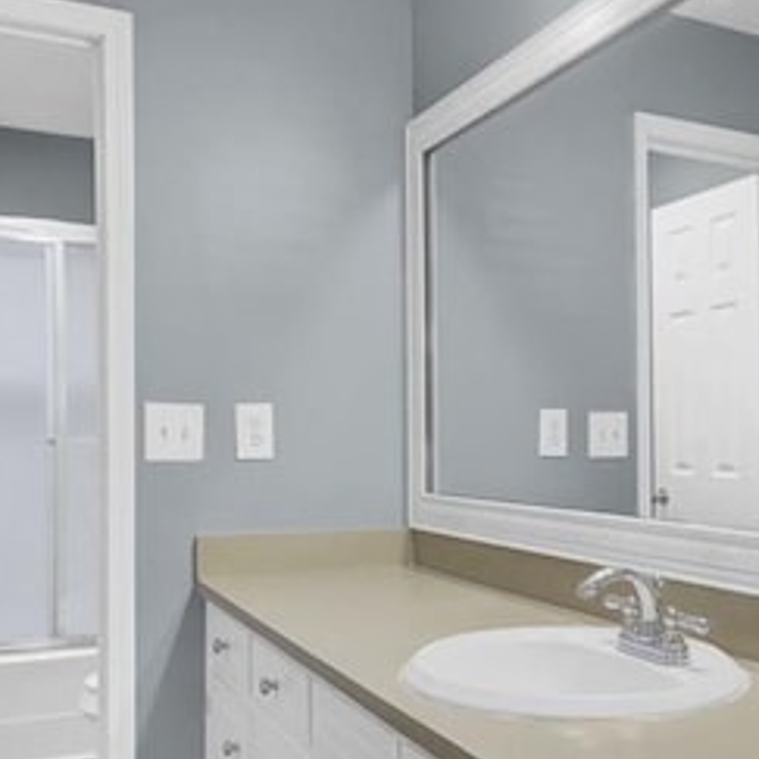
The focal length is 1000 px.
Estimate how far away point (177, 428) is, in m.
2.324
